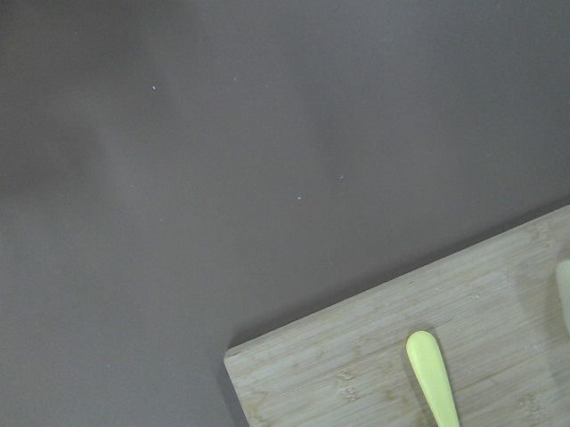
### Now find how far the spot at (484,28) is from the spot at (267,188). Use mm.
Approx. 210 mm.

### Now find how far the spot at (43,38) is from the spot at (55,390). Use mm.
Approx. 254 mm.

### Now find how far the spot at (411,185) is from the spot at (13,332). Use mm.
Approx. 306 mm.

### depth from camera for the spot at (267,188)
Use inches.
Approx. 12.0 in.

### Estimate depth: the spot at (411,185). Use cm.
Approx. 31.2 cm.

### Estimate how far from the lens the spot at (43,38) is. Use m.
Approx. 0.302 m.

